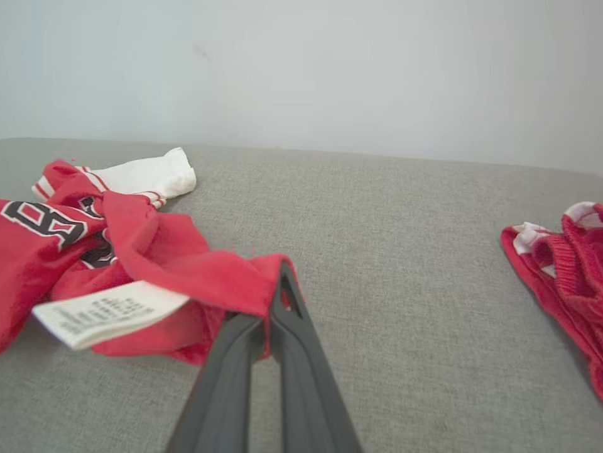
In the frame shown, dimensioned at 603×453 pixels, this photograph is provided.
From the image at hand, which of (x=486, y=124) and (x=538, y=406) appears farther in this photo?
(x=486, y=124)

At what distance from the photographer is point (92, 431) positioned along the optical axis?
0.499 ft

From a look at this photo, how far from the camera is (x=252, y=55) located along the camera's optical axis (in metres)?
0.494

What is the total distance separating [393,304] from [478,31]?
1.393 ft

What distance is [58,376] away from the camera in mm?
171

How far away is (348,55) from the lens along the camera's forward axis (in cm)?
47.5

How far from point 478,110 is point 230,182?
16.27 inches

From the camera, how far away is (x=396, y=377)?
17.9 cm

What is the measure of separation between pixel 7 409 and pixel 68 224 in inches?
4.52

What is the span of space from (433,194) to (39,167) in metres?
0.468

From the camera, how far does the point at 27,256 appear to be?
161 mm

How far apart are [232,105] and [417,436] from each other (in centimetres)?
54.8

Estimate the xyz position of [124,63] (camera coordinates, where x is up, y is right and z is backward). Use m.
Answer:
(0.301, -0.327, -0.533)

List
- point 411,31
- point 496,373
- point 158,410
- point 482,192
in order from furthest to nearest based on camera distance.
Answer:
point 411,31 → point 482,192 → point 496,373 → point 158,410

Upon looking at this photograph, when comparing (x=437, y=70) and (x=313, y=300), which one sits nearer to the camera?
(x=313, y=300)

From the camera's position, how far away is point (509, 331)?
7.91 inches

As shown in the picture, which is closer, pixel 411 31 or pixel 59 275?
pixel 59 275

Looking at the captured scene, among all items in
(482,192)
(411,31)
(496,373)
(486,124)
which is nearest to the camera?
(496,373)

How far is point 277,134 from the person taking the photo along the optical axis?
58.1cm

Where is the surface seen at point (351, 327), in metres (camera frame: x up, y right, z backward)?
(-0.064, 0.031, -0.199)

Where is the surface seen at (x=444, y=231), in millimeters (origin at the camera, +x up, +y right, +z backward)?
(-5, 117, -267)

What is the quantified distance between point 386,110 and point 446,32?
0.427 ft

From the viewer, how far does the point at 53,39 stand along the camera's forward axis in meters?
0.520
